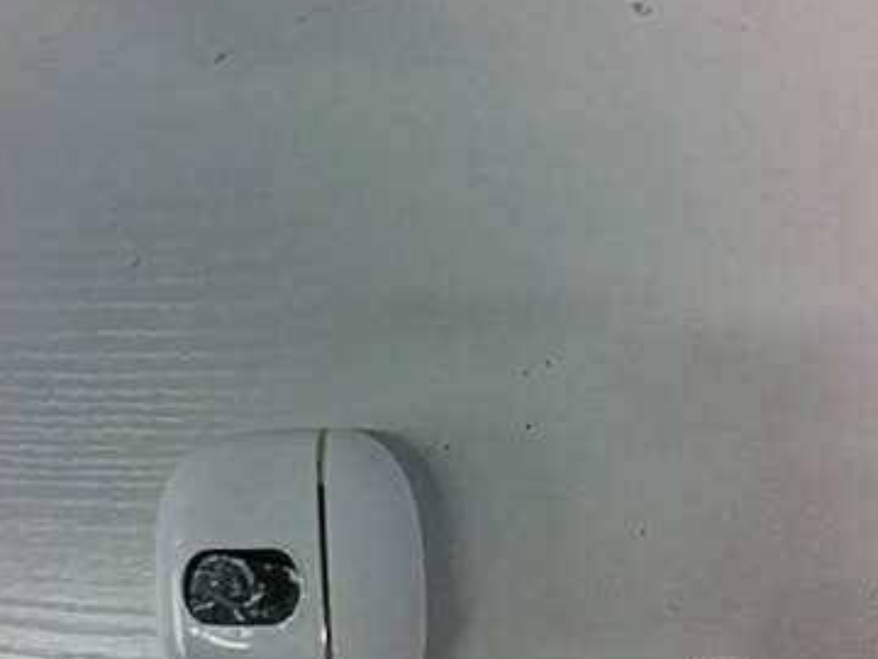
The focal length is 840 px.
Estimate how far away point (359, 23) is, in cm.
18.7
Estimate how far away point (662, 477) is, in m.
0.150
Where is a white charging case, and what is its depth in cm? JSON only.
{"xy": [291, 547], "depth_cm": 12.8}
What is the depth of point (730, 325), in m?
0.158
